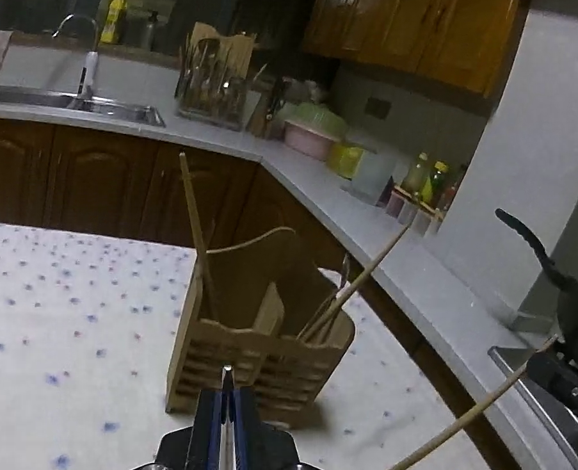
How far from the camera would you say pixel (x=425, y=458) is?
0.40 m.

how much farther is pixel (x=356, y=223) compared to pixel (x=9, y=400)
0.76 m.

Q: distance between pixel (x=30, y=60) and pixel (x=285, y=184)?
1.26 m.

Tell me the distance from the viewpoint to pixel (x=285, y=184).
1.20 m.

